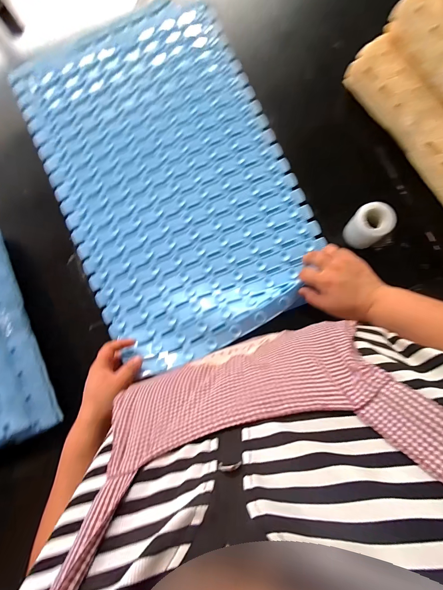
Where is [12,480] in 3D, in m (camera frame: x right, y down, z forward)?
(-1.071, 0.953, 1.432)

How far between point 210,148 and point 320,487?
0.591m

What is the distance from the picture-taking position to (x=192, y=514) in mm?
164

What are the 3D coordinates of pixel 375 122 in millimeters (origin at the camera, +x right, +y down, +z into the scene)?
(301, -336, 583)

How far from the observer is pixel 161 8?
2.188 ft

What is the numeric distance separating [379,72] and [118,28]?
0.565 meters

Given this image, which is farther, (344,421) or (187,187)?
(187,187)

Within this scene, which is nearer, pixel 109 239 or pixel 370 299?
pixel 370 299

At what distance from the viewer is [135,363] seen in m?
0.463

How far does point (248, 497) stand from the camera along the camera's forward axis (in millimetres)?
167

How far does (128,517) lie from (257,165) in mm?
574

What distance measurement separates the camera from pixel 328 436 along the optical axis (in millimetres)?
191

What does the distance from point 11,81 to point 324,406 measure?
92.5 cm

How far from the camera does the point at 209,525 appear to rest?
0.161 m

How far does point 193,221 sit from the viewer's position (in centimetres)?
56.0

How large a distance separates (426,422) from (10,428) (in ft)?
1.709

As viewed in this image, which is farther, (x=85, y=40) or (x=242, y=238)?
(x=85, y=40)

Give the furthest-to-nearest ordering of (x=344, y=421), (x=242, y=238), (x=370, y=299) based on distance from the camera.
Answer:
(x=242, y=238), (x=370, y=299), (x=344, y=421)

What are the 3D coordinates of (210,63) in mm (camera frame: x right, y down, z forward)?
(-22, -480, 627)

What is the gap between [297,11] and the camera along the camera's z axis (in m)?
0.697

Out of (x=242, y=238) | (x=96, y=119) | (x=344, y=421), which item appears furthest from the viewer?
(x=96, y=119)

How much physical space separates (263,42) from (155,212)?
0.462 metres

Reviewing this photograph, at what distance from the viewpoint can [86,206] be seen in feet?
1.942
